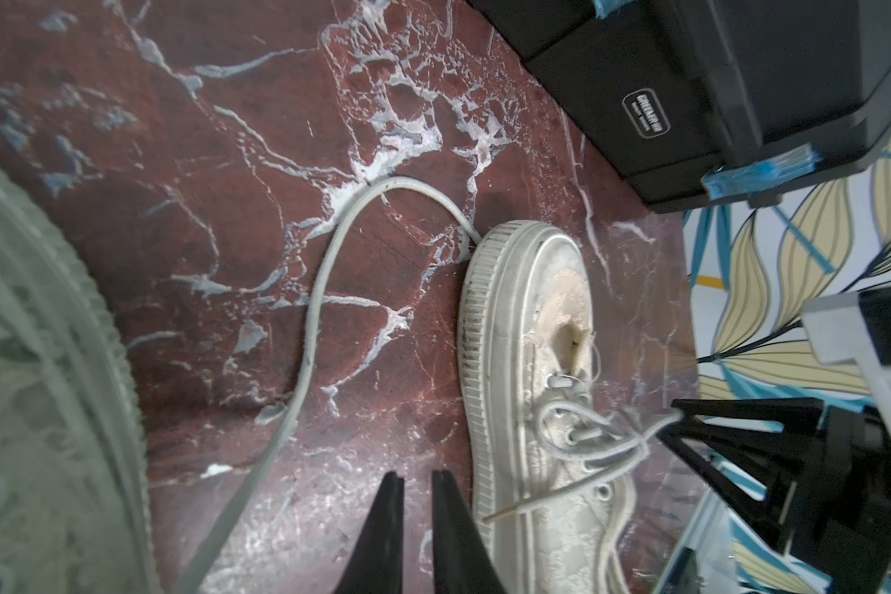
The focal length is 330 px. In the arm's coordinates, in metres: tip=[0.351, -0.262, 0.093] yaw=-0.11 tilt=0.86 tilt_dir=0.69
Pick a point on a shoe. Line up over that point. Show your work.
Shoe: at (554, 459)
Going straight down, the gripper lands at: (315, 428)
Gap right in the image ~ 0.106 m
Gap up in the image ~ -0.020 m
Image right, in the arm's axes = (cos(yaw), sin(yaw)) = (cos(-0.11), sin(-0.11)) = (0.994, -0.110)
Image up, in the arm's axes = (-sin(yaw), cos(yaw)) = (0.110, 0.994)
Move = gap right * image right + gap up * image up = 0.106 * (0.994, -0.110) + (-0.020) * (0.110, 0.994) = (0.103, -0.032) m
Target = tip + move = (0.351, -0.262) + (0.103, -0.032) = (0.454, -0.294) m
Distance to move = sqrt(0.103**2 + (-0.032)**2) = 0.108 m
Lined up already (within 0.02 m)? 0.108 >= 0.02, so no
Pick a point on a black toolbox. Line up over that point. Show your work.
Black toolbox: at (693, 87)
Going straight down, the gripper lands at: (315, 428)
Gap right in the image ~ 0.246 m
Gap up in the image ~ 0.212 m
Image right, in the arm's axes = (cos(yaw), sin(yaw)) = (cos(-0.11), sin(-0.11)) = (0.994, -0.110)
Image up, in the arm's axes = (-sin(yaw), cos(yaw)) = (0.110, 0.994)
Move = gap right * image right + gap up * image up = 0.246 * (0.994, -0.110) + 0.212 * (0.110, 0.994) = (0.268, 0.184) m
Target = tip + move = (0.351, -0.262) + (0.268, 0.184) = (0.619, -0.078) m
Distance to move = sqrt(0.268**2 + 0.184**2) = 0.325 m
Lined up already (within 0.02 m)? 0.325 >= 0.02, so no
